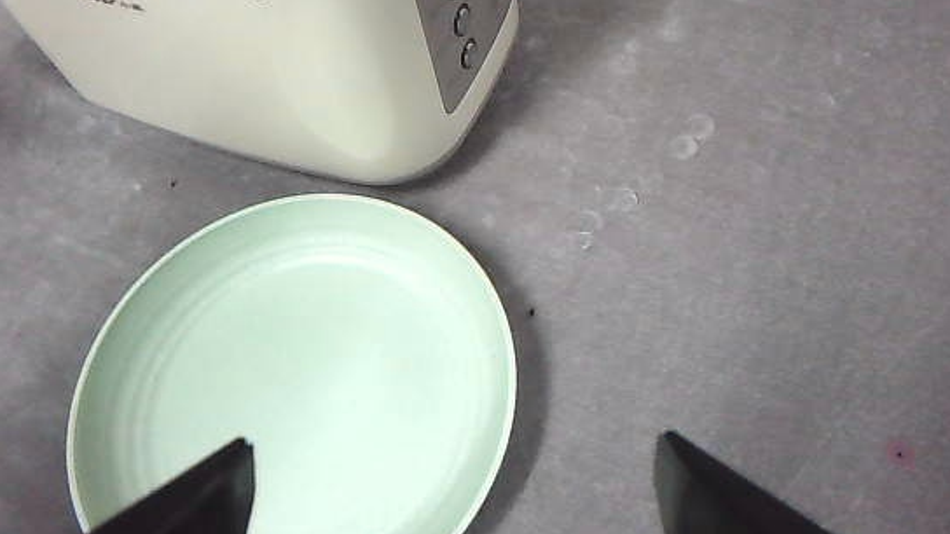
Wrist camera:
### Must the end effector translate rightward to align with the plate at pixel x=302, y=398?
no

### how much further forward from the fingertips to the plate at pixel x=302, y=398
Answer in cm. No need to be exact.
about 21 centimeters

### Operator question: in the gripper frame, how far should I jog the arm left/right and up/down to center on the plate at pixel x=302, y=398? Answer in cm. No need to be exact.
left by 7 centimeters, then down by 11 centimeters

